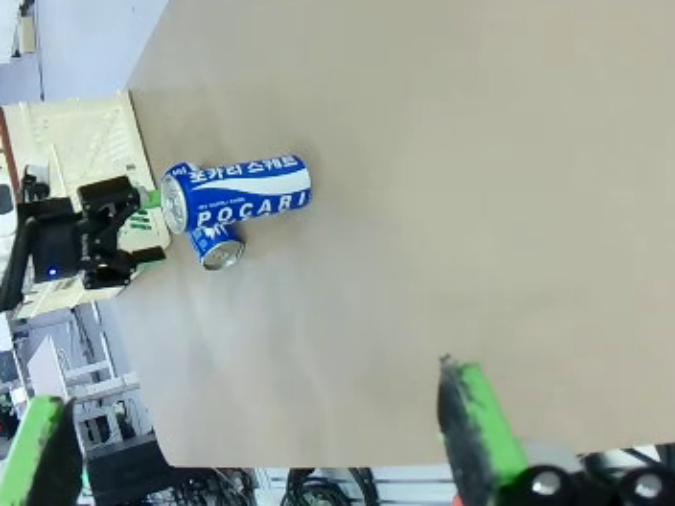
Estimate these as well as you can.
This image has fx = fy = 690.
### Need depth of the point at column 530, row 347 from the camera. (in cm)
about 46.4 centimeters

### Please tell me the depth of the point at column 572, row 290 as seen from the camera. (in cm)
about 42.5 centimeters

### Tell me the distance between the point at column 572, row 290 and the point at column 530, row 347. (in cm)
about 5.9 centimeters

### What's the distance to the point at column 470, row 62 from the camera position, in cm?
about 45.5 centimeters

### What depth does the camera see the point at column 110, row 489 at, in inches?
about 124.7 inches

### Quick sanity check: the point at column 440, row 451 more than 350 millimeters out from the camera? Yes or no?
yes

